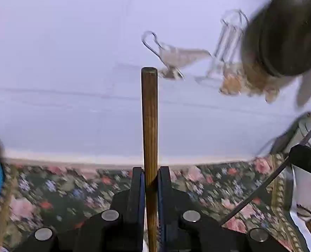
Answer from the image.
Q1. which one closer to camera, the spot at column 285, row 67 or the white tiled wall at column 45, row 33? Reply in plain English.
A1. Comparing the spot at column 285, row 67 and the white tiled wall at column 45, row 33, the smaller distance from the camera belongs to the white tiled wall at column 45, row 33.

Q2. which one closer to camera, the brown wooden chopstick at column 149, row 118 or the floral tablecloth at column 52, row 202? Reply in plain English.
A2. Comparing the brown wooden chopstick at column 149, row 118 and the floral tablecloth at column 52, row 202, the smaller distance from the camera belongs to the brown wooden chopstick.

Q3. which one closer to camera, the spot at column 23, row 216 or the spot at column 252, row 95? Reply in plain English.
A3. Comparing the spot at column 23, row 216 and the spot at column 252, row 95, the smaller distance from the camera belongs to the spot at column 23, row 216.

